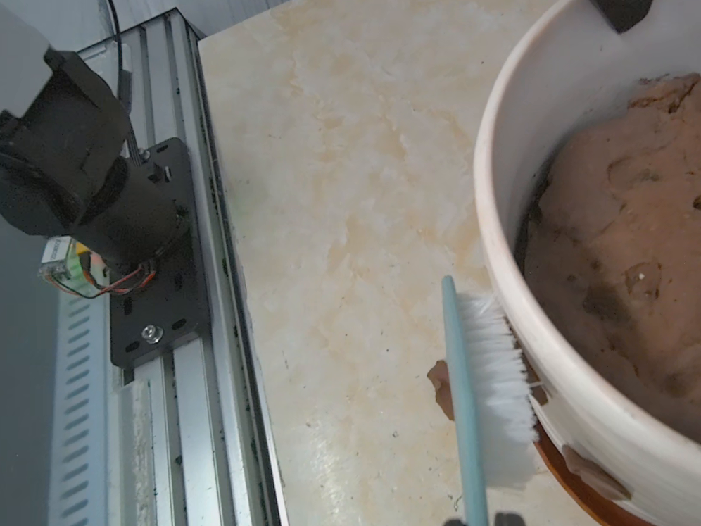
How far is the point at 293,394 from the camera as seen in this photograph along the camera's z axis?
332 millimetres

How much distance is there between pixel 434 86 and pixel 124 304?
292mm

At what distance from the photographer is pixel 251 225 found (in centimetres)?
41.4

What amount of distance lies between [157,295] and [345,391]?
17.2 centimetres

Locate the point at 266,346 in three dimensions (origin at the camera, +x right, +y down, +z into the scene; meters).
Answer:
(-0.053, 0.054, 0.356)

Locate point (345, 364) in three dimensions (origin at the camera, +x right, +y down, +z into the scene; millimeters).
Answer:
(1, 62, 326)

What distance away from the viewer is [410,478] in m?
0.277

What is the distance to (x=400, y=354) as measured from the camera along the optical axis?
31.2cm

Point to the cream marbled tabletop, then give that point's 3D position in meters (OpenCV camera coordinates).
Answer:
[375,136], at (0.024, -0.100, 0.408)

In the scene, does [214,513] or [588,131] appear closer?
[588,131]

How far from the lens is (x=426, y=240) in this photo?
1.121 ft

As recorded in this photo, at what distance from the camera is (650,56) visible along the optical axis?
18.3 centimetres

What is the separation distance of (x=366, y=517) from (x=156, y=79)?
0.472 metres

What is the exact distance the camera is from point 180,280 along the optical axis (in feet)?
1.346

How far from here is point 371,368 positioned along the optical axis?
31.7 centimetres

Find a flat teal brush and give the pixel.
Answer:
(499, 386)

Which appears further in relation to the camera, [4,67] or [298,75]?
[298,75]

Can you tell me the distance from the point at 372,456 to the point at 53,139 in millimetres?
252

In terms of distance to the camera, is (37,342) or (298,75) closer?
(37,342)
